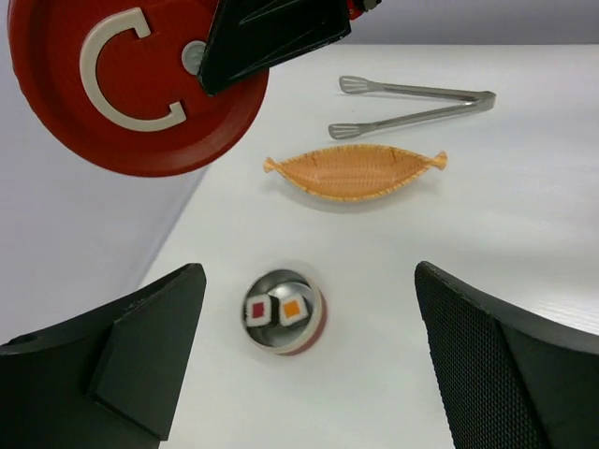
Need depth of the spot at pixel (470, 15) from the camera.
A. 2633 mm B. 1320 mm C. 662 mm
C.
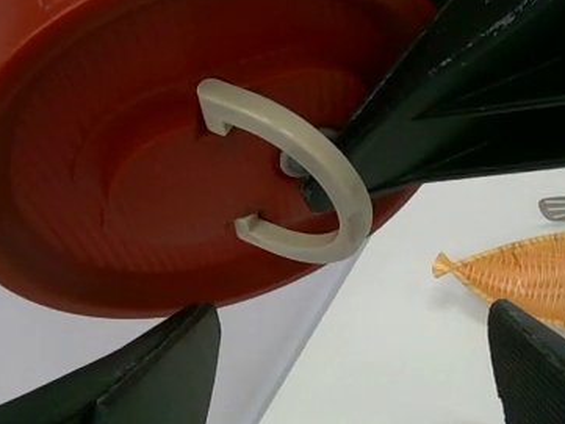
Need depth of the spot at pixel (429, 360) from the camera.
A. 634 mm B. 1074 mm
A.
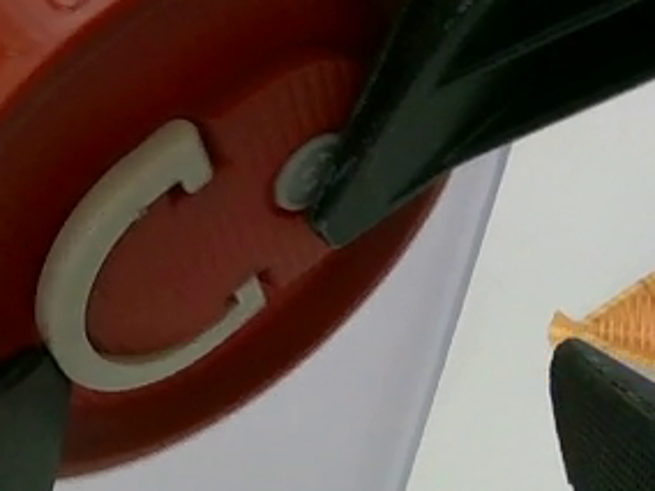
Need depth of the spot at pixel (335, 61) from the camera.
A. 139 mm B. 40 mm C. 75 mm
A.
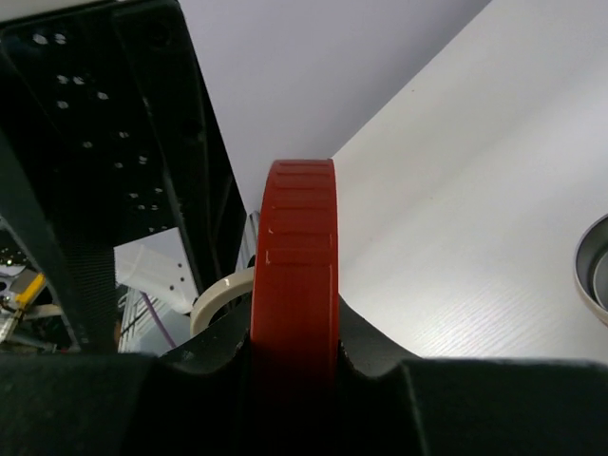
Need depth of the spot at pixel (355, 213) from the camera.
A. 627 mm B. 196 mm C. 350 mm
A.
